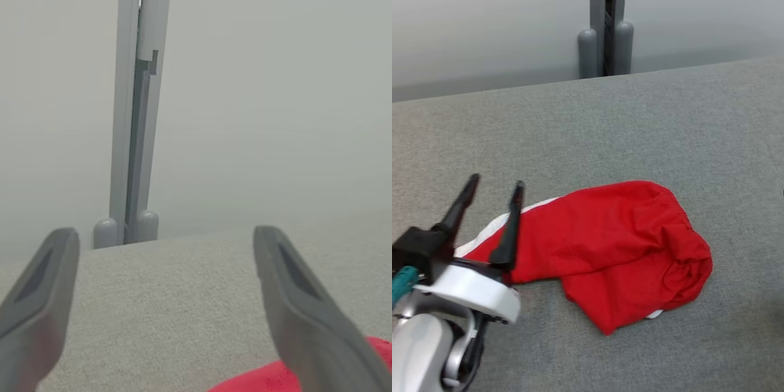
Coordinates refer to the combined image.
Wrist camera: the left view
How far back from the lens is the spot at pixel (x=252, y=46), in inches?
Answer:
27.8in or so.
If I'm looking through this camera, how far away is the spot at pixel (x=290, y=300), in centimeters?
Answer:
Estimated at 8.3cm.
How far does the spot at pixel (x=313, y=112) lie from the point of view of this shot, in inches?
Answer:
Looks like 32.3in.
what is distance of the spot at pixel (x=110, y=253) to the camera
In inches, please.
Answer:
Depth: 16.2in.
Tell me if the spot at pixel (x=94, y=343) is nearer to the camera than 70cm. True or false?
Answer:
True
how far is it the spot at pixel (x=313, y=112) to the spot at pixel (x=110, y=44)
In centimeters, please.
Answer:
I'd say 40.0cm.
